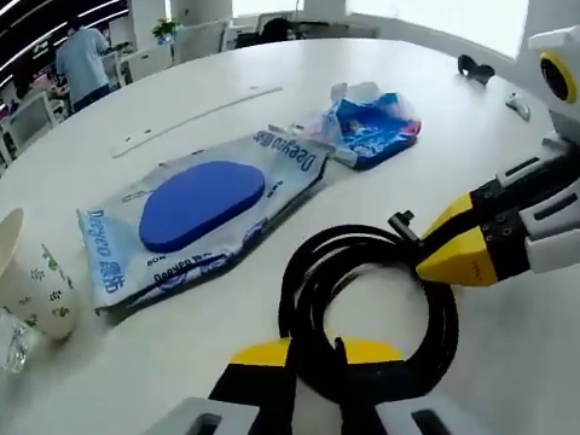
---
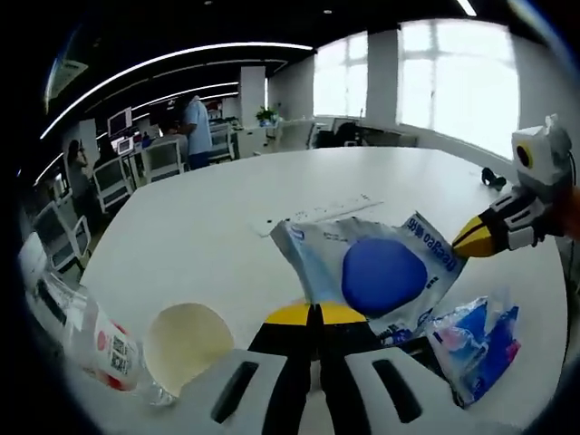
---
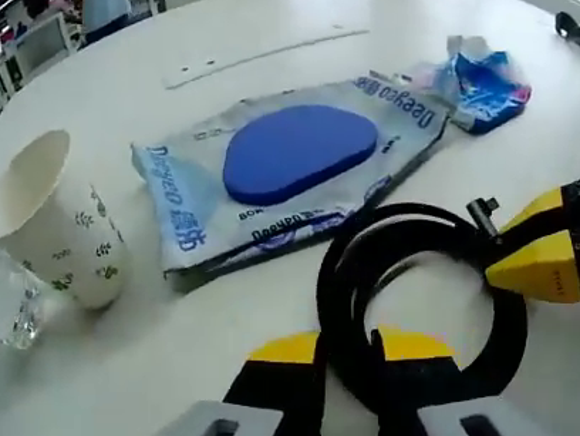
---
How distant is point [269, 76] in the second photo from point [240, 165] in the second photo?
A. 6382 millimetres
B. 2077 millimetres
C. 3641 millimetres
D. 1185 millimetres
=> A
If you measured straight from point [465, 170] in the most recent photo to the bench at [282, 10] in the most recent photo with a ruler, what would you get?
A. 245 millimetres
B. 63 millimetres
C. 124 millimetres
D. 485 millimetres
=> D
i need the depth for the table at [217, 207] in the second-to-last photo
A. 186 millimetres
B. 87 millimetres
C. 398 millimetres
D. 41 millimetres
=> C
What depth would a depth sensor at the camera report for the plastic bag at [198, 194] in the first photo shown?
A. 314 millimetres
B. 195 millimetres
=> B
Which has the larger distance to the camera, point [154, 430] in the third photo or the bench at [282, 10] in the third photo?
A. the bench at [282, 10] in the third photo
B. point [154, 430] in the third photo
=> A
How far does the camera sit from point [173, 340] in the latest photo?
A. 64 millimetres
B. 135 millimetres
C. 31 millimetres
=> B
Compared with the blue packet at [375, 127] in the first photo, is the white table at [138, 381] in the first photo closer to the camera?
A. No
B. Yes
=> B
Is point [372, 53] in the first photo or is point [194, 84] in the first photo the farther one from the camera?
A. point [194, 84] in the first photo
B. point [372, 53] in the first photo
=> B
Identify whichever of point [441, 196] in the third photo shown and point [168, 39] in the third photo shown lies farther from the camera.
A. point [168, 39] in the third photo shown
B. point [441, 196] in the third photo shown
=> A
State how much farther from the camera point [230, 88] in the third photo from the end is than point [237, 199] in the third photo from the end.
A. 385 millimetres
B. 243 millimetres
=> B
